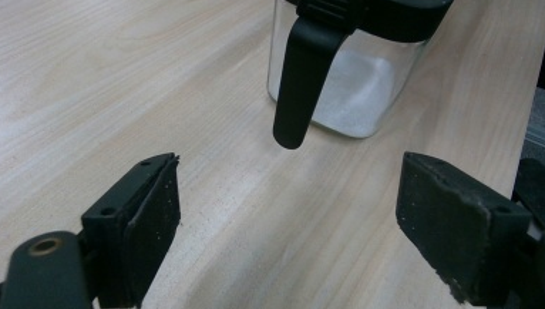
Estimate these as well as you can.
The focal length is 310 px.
The spot at column 441, row 234 lies at roughly 3.1 in from the camera.
Of the spot at column 232, row 24 and the spot at column 215, row 238, the lower depth value goes to the spot at column 215, row 238.
Of the spot at column 134, row 155 and the spot at column 500, row 86, the one with the larger depth is the spot at column 500, row 86.
Relative to the camera, the spot at column 332, row 228 sits at a depth of 5.8 in.
The depth of the spot at column 157, row 47 is 8.4 in.
